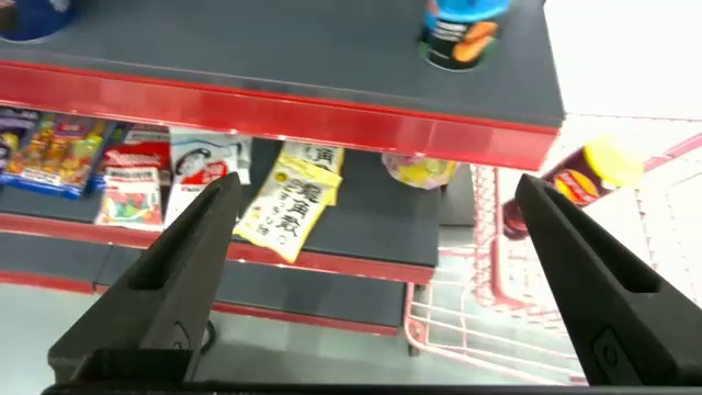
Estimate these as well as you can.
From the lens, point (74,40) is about 30.0 cm away.
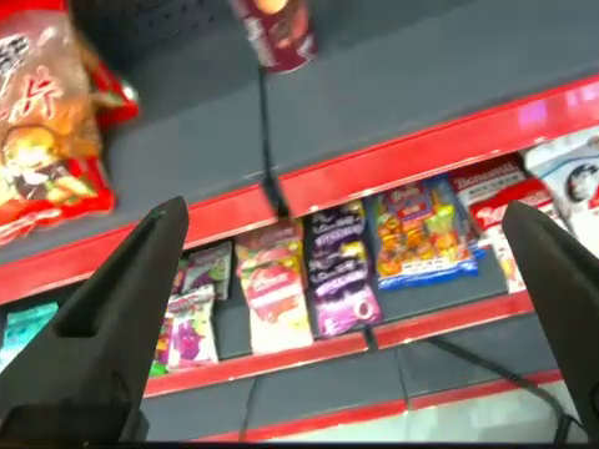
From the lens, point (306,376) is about 106.6 cm away.
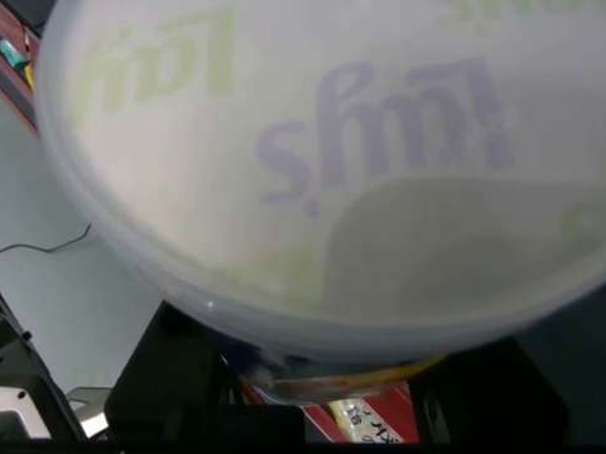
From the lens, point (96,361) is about 117.3 cm away.
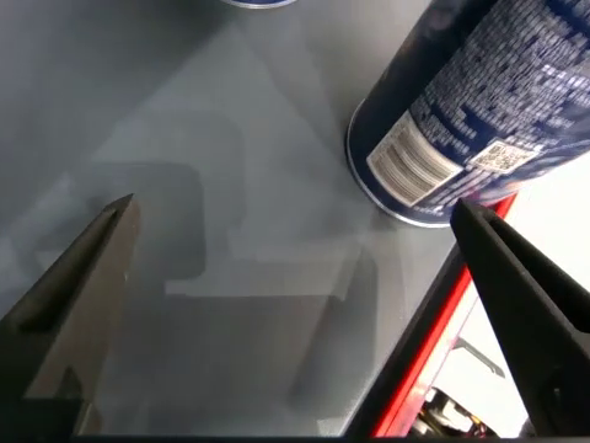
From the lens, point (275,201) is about 15.7 cm away.
